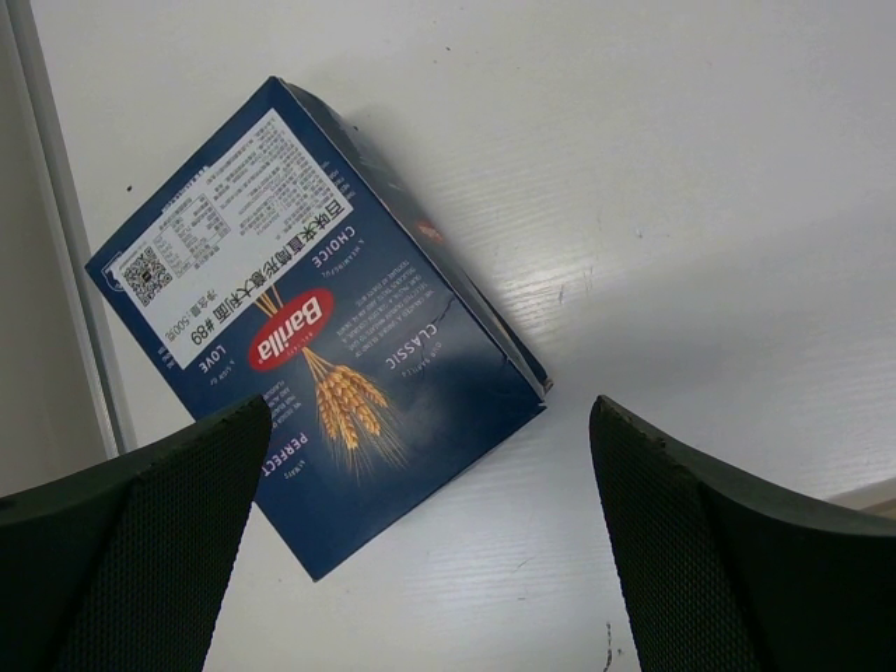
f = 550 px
### How long is a straight line from the fingertips to the dark-blue pasta box located at (x=324, y=352)? Measure in millimeters.
107

